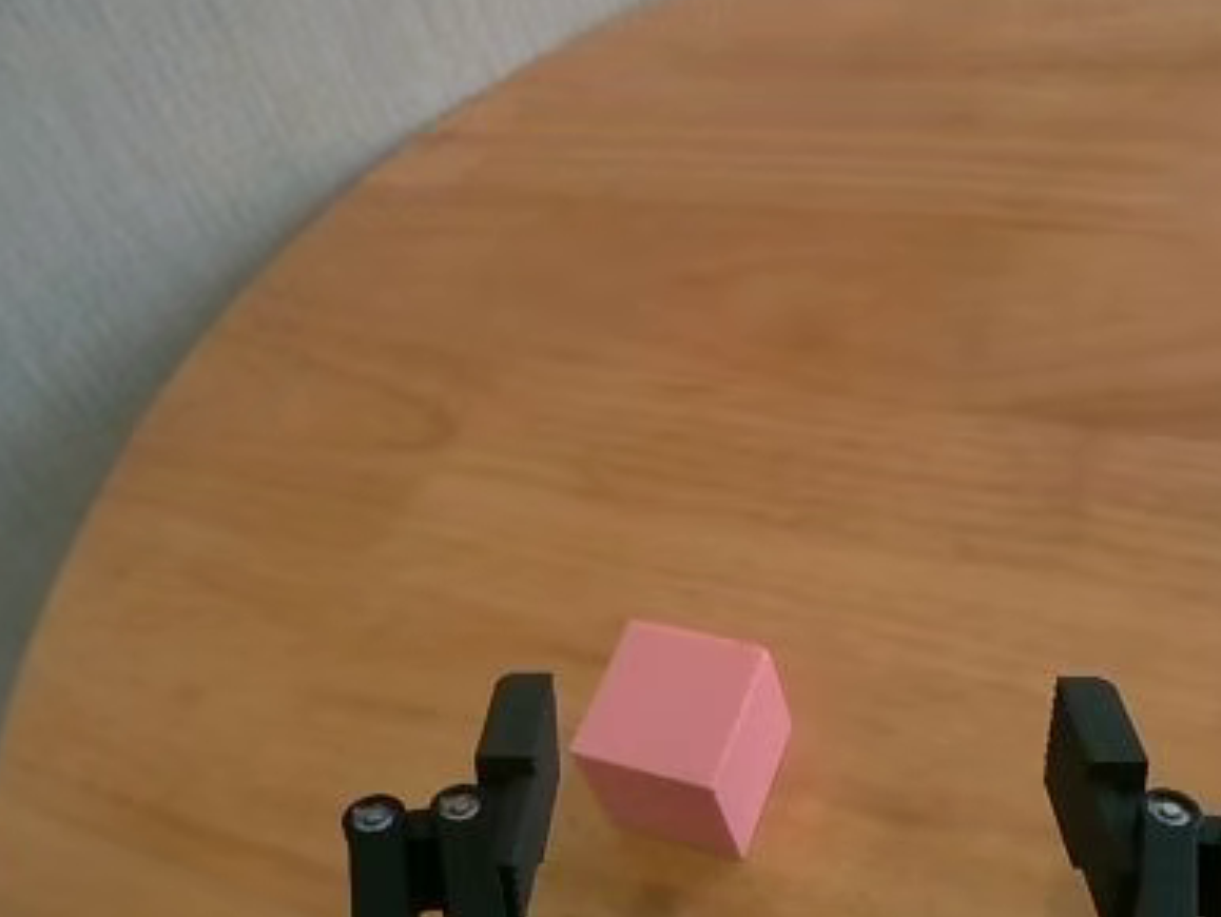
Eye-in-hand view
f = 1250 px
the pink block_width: 4.0 centimeters
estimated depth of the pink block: 22.9 centimeters
